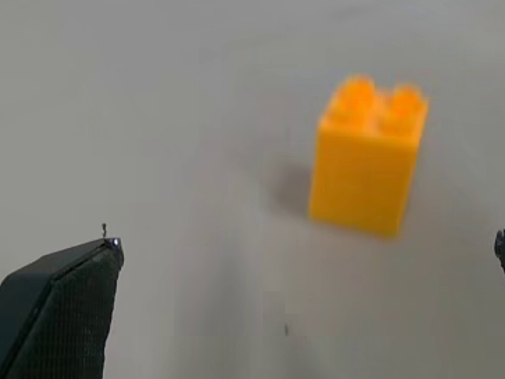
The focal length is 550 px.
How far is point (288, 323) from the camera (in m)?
0.168
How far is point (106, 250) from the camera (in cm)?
9.6
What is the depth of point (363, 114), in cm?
18.1
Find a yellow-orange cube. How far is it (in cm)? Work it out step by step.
Location: (369, 127)
Edge pixels: (348, 225), (379, 91)
Size in pixels = √((379 - 348)² + (225 - 91)²) = 138 px
True size ≈ 4.8 cm
Depth = focal length · true size / size in pixels = 550 · 4.8 / 138 = 19.1 cm
